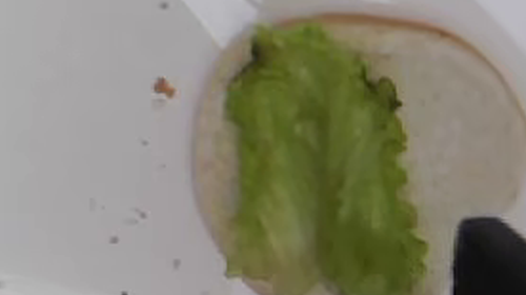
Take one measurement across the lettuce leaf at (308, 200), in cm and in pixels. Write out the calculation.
True span ≈ 4.4 cm
Edge pixels: (239, 206), (402, 193)
Apparent span = √((402 - 239)² + (206 - 193)²) = 164 px
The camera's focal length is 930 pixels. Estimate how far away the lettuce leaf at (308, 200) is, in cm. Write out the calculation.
Distance from the camera = focal length · true span / apparent span = 930 · 4.4 / 164 = 25.0 cm
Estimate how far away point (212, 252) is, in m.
0.28
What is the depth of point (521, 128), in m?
0.24
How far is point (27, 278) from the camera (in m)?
0.29
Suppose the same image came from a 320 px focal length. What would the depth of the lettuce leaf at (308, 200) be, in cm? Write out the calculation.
Distance from the camera = focal length · true span / apparent span = 320 · 4.4 / 164 = 8.6 cm
